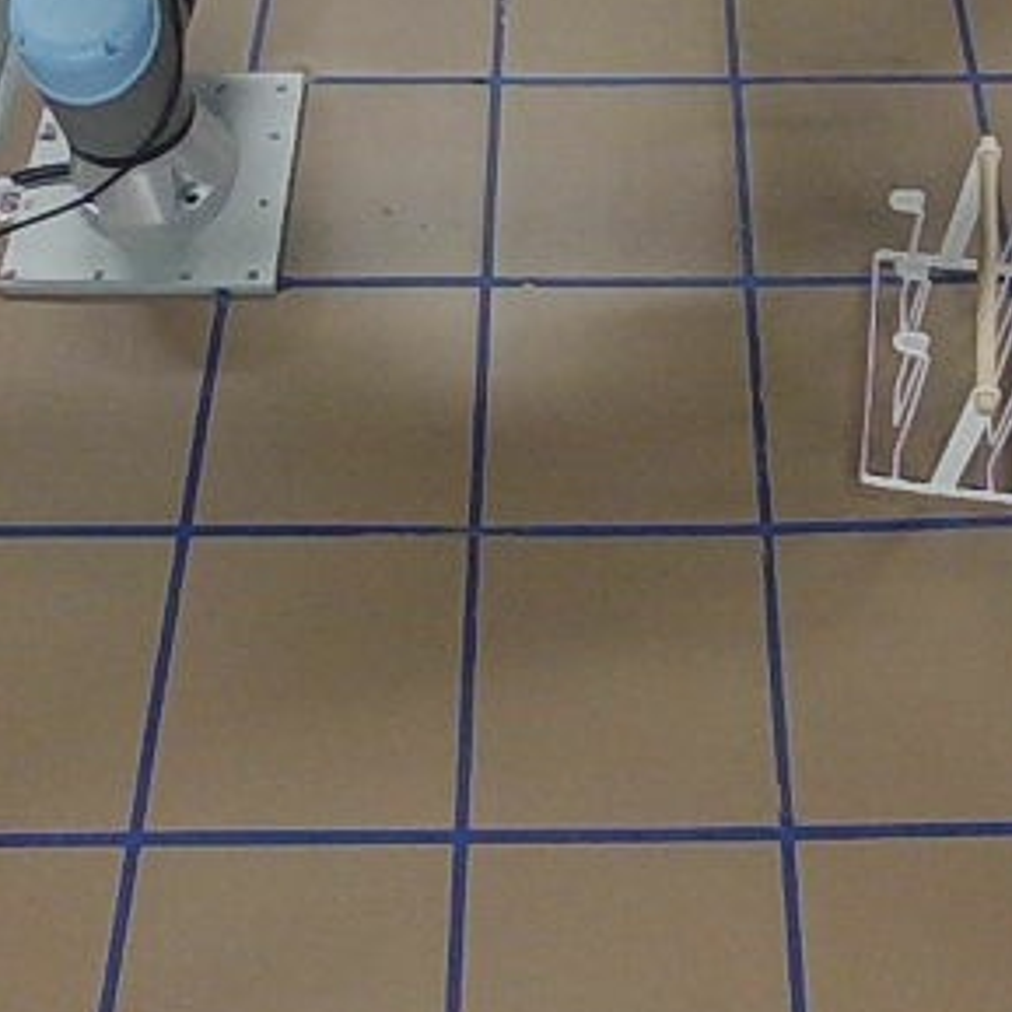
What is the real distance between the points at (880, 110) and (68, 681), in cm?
88.8
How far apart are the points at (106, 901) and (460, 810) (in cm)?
25.7
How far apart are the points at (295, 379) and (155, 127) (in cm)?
24.5
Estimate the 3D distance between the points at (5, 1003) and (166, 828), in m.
0.147
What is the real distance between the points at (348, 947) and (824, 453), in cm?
52.8
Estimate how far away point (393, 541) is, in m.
1.056
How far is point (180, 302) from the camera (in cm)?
117.2
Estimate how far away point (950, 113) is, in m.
1.271
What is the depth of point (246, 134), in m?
1.243
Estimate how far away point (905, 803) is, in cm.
95.3
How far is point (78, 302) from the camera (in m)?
1.172
